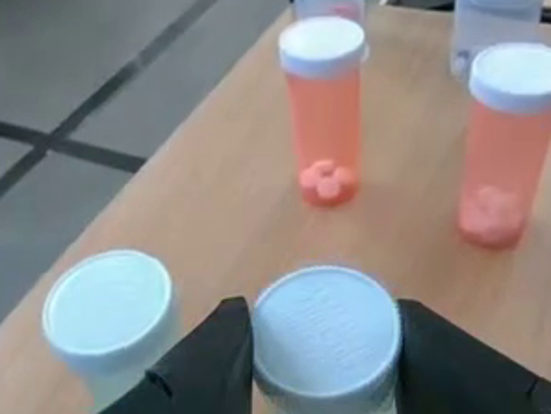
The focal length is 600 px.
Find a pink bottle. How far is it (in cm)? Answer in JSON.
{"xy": [522, 73], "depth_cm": 16.1}
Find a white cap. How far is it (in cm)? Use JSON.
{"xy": [323, 312], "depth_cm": 10.0}
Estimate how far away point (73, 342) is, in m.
0.114
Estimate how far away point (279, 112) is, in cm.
25.9
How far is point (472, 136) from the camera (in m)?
0.178
